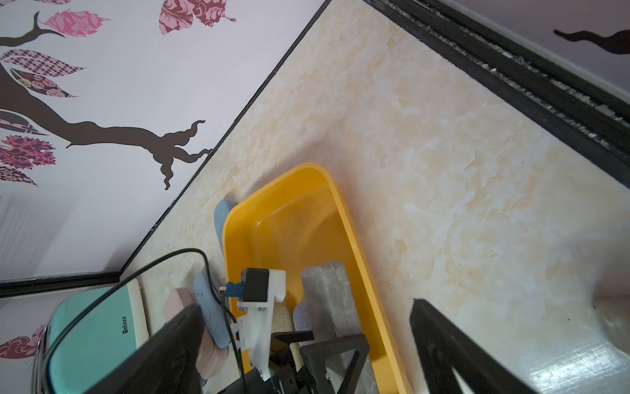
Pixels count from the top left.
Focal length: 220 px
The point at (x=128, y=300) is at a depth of 66.0 centimetres.
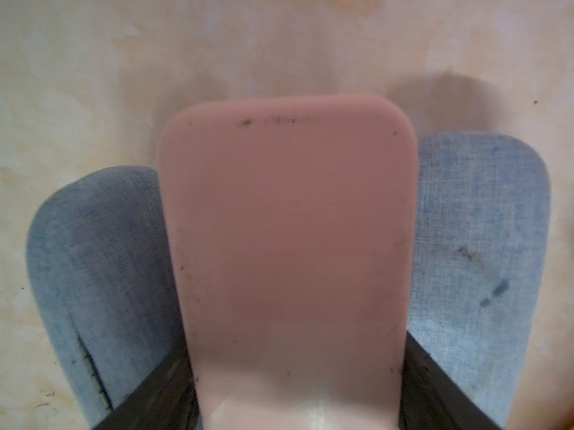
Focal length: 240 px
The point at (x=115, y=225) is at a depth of 7.1 centimetres.
